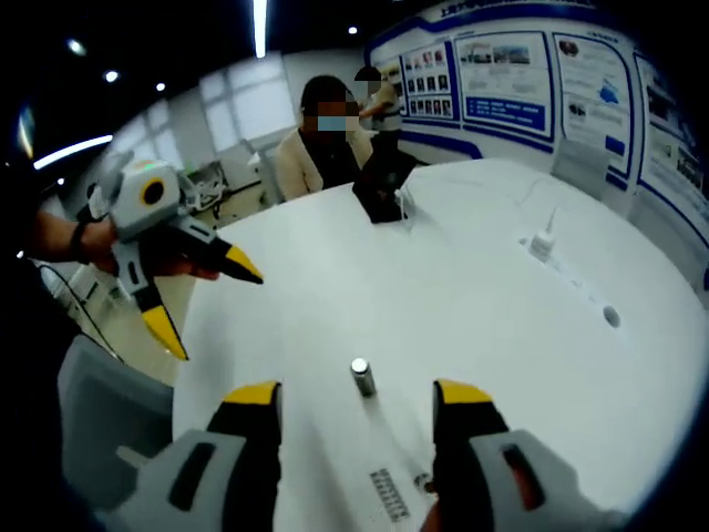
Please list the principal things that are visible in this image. The image shows a white table, a small silver cylinder, grippers with yellow tips, people, chairs, a dark device, a white plug with a cable, windows, ceiling lights and wall posters.
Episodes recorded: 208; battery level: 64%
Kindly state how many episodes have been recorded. 208 episodes
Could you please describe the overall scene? A wide-angle view shows a large white table with a small metallic cylinder standing on it, and the yellow-tipped jaws of a gripper in the foreground. Another gripper is held at the left, while a person sits at the far side of the table behind a dark device and another person is in the background. Blue and white information panels cover the wall on the right, and bright lights shine from a dark ceiling.
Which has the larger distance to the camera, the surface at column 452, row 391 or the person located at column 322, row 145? I think the person located at column 322, row 145.
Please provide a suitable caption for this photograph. Grippers with yellow tips are held around a white table in a room with posters on the wall.
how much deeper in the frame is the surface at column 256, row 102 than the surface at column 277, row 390 Something like 2918 mm.
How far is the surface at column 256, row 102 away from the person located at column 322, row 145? Straight line: 3847 mm.
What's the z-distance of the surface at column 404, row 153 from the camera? Approximately 399 mm.
